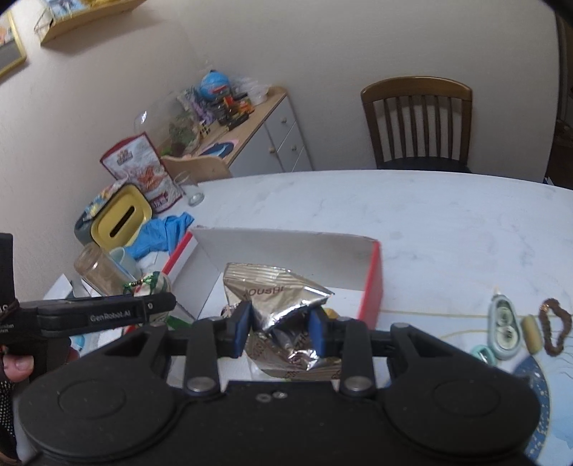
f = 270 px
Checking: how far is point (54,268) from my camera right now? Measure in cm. Around 54 cm.
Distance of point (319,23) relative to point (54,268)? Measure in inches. I'd say 48 in.
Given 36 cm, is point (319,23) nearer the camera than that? No.
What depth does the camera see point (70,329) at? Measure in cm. Point (70,329) sits about 13 cm away.
